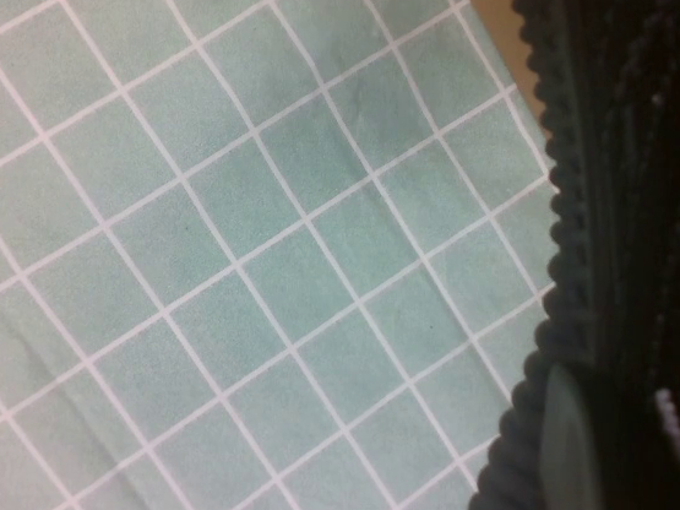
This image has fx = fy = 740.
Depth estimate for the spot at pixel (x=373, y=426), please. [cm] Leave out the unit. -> 36.7
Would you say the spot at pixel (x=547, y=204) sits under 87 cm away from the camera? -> Yes.
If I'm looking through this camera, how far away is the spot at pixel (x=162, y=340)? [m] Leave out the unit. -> 0.349
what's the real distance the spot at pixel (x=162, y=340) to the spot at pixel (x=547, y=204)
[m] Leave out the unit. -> 0.205
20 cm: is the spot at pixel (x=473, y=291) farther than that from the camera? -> Yes.
